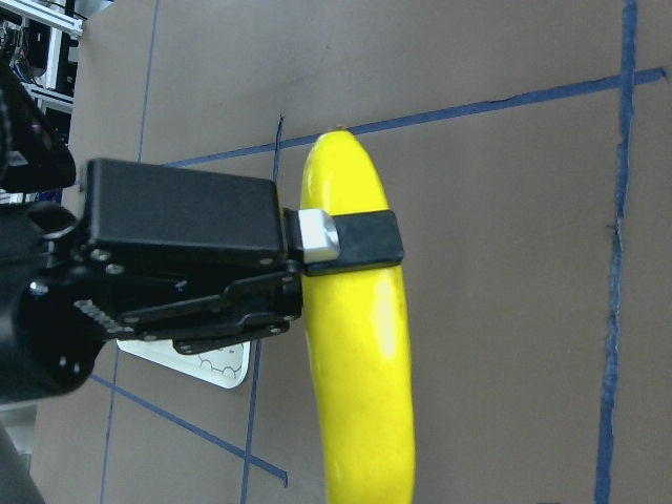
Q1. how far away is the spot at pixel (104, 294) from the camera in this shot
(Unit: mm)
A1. 180

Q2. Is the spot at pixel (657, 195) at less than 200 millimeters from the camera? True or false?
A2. false

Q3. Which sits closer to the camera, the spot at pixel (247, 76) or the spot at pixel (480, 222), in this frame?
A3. spot at pixel (480, 222)

